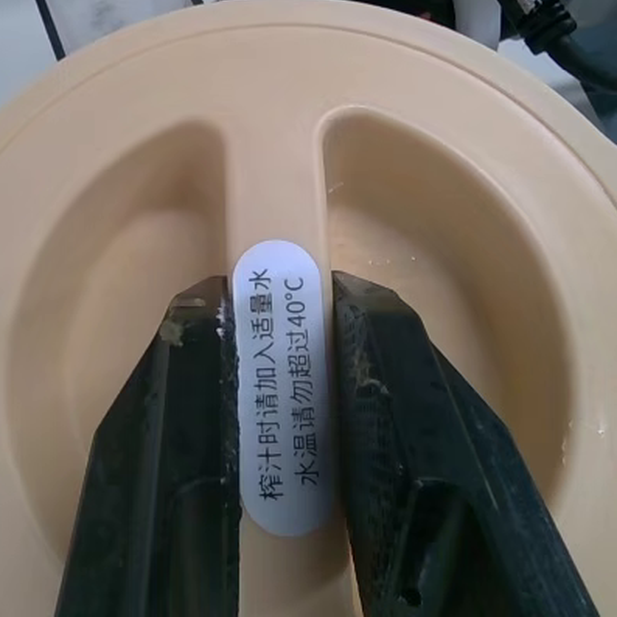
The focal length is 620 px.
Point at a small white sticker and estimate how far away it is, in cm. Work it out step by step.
Location: (286, 439)
Edges: (279, 241), (289, 534)
Size in pixels = sqrt((289 - 279)**2 + (534 - 241)**2) = 293 px
True size ~ 4.1 cm
Depth = focal length * true size / size in pixels = 620 * 4.1 / 293 = 8.7 cm
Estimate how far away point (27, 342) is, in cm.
10.3
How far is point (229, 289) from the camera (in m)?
0.092
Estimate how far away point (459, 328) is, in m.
0.109
